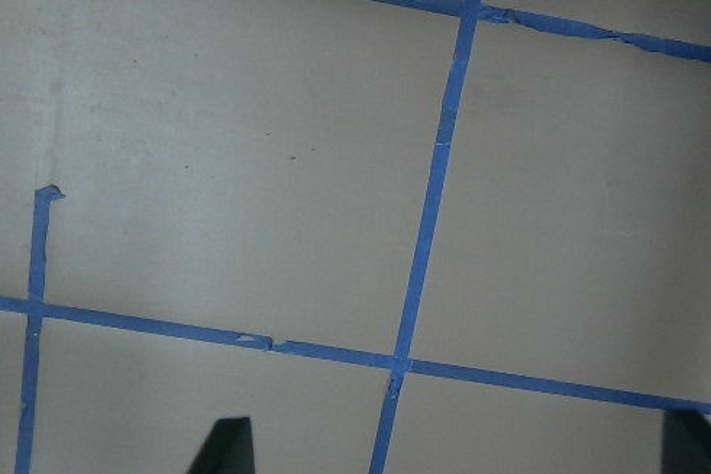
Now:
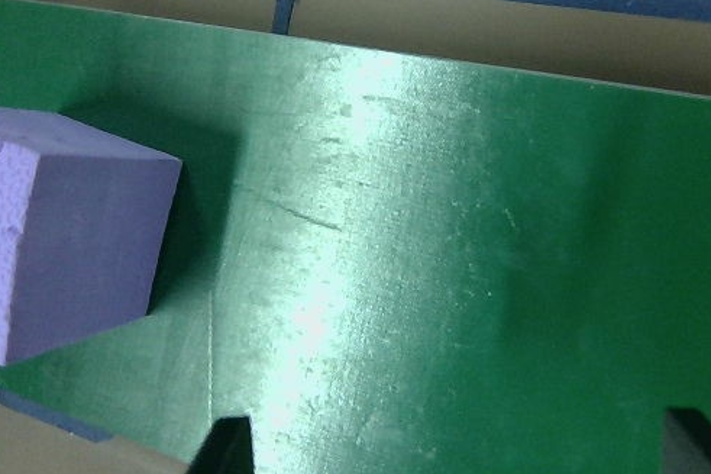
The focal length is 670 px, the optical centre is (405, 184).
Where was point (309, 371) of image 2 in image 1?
out of view
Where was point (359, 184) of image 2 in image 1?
out of view
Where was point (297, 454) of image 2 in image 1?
out of view
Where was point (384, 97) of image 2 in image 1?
out of view
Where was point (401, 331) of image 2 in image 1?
out of view
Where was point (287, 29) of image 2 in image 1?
out of view
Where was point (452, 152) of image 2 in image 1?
out of view
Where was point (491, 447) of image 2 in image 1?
out of view
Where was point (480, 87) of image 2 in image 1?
out of view
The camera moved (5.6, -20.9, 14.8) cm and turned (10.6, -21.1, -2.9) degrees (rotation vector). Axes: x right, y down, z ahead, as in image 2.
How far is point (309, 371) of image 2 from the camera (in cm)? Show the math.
Same point in image 1: out of view, so can't triangulate
Depth by eye ~ 21.8 cm
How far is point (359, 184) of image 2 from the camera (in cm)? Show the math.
Same point in image 1: out of view, so can't triangulate
Depth by eye ~ 21.1 cm
